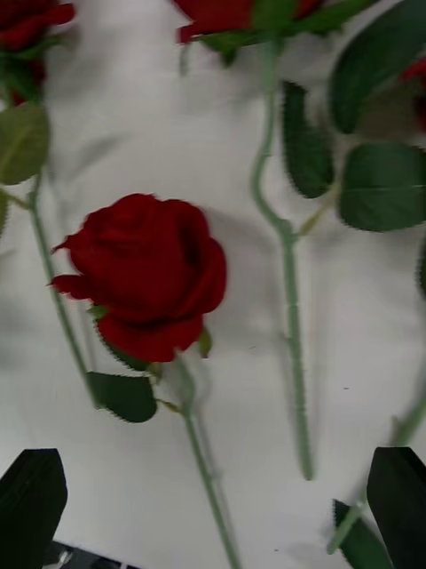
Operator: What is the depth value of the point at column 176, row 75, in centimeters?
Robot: 18.5 cm.
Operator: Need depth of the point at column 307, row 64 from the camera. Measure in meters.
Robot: 0.160 m.
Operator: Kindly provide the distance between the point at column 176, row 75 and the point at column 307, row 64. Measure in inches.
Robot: 2.7 in.
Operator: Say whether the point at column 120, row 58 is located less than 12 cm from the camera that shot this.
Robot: No.
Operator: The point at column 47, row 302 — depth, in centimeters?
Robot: 27.7 cm.
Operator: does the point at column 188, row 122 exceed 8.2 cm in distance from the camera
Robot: Yes.
